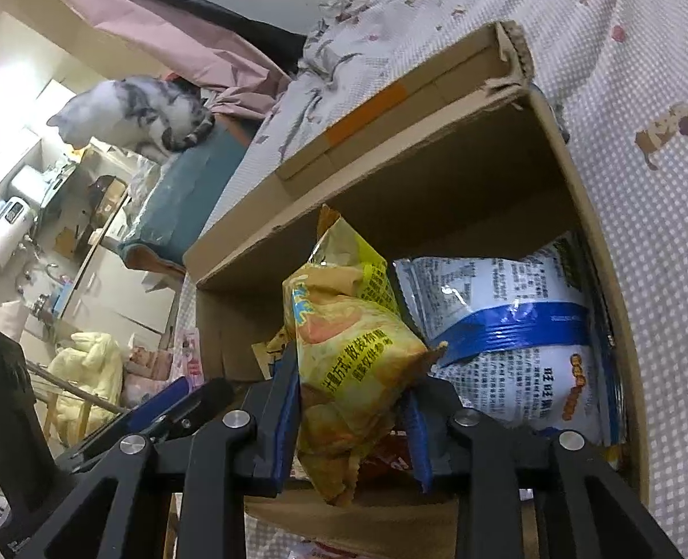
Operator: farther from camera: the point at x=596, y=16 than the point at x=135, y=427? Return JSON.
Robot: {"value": true}
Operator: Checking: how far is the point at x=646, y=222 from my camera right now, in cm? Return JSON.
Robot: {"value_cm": 16.6}
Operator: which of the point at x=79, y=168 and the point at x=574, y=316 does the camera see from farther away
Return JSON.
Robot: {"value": "point at x=79, y=168"}
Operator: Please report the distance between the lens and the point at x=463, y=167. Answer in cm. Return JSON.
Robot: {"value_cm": 15.8}
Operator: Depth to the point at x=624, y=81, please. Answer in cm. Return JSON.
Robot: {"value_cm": 19.2}
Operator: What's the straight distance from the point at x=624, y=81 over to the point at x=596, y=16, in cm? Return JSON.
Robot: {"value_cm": 12.2}
